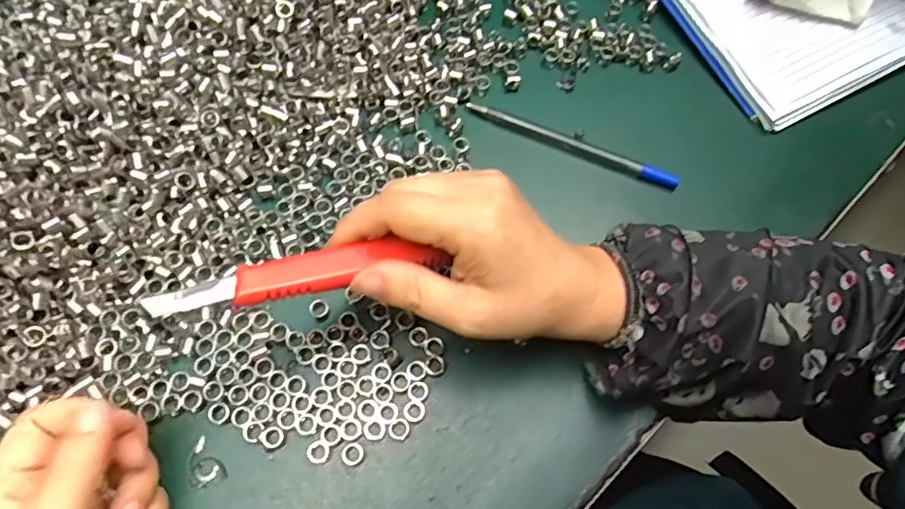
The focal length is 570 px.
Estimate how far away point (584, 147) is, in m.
0.362
